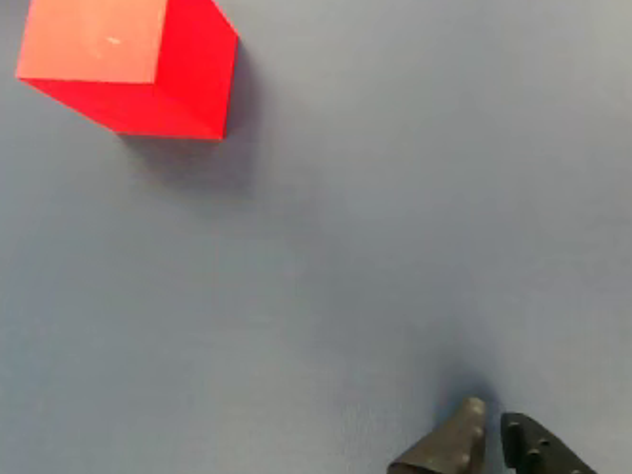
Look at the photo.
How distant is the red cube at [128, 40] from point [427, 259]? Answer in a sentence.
The distance separating point [427, 259] and the red cube at [128, 40] is roughly 4.0 inches.

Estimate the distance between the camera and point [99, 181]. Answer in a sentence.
From the look of it, point [99, 181] is 7.1 inches from the camera.

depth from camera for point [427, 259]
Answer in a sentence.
Relative to the camera, point [427, 259] sits at a depth of 5.6 inches.

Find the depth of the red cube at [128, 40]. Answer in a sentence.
From the lens, the red cube at [128, 40] is about 5.7 inches away.

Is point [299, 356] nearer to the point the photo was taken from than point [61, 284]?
Yes.

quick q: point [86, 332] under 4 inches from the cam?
No.

